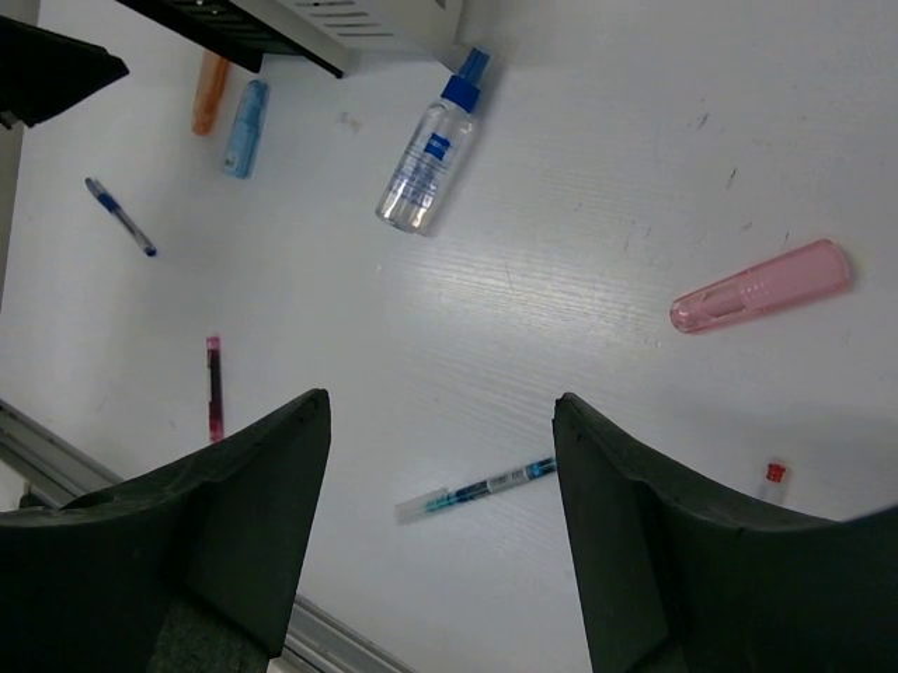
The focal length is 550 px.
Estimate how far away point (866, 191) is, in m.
0.27
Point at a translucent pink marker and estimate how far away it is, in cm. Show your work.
Position in the image: (811, 272)
Opposite edges: (752, 269), (766, 312)
Size in the image = sqrt((766 - 752)^2 + (312 - 269)^2) = 45 px
Actual size: about 2.4 cm
Depth = focal length * actual size / size in the image = 550 * 2.4 / 45 = 29.3 cm
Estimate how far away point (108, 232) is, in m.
0.60
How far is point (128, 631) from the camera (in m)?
0.06
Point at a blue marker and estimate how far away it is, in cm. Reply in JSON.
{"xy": [438, 501], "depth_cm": 38.2}
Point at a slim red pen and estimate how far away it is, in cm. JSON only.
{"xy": [213, 344], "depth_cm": 50.4}
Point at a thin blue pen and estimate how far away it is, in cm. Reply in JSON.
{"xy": [94, 188], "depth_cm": 60.4}
